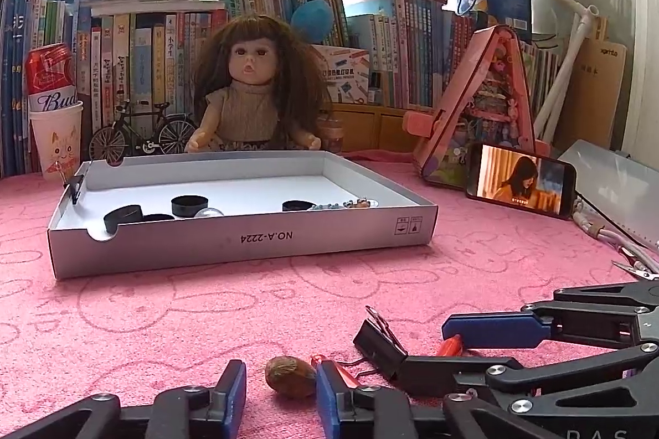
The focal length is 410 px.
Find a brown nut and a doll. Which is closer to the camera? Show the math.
Brown nut: pixel (290, 377), depth ≈ 17.1 cm
Doll: pixel (253, 87), depth ≈ 52.3 cm
Depths: 17.1 < 52.3
Answer: brown nut
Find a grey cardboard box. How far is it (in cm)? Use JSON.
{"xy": [242, 247], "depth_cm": 28.6}
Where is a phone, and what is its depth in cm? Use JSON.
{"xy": [519, 184], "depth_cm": 49.2}
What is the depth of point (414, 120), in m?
0.561
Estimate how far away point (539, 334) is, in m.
0.178
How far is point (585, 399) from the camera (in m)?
0.102
